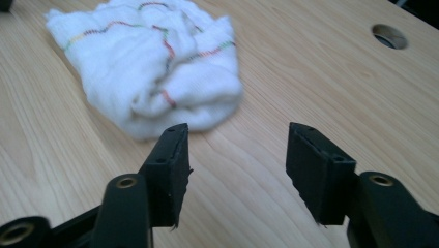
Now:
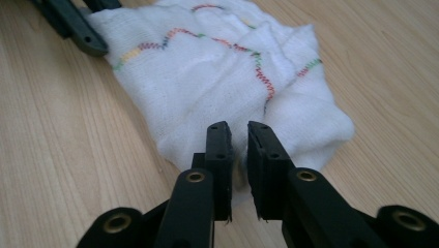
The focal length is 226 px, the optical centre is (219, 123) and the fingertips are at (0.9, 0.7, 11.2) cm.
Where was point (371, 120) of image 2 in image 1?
[262, 75]
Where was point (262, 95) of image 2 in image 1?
[164, 55]
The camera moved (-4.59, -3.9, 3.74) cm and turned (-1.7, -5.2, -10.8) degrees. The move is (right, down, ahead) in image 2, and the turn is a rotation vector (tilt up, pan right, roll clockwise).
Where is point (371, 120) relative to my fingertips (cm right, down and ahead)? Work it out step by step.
Same point in image 1: (262, 75)
Lens distortion: small
Corrected for the turn = (262, 75) rotated by (1.7, 5.2, 10.8) degrees = (293, 78)
Parallax in x = 293 - 371 = -78 px
Pixels from centre = 293 - 219 = 74 px
Depth = (focal length · move right - pixels from centre · move ahead) / parallax = (226 · (-4.59) - 74 · 3.74) / (-78) = (-1037.34 - 276.76) / (-78) = -1314.1 / (-78) = 16.8 cm
Right of the camera ≈ 11.4 cm
Down from the camera ≈ -0.3 cm
From the fingertips = (right, down, depth) - fingertips = (11.4, -0.3, 16.8) - (0.9, 0.7, 11.2) = (10.5, -1.0, 5.6) cm
Between the fingers? no
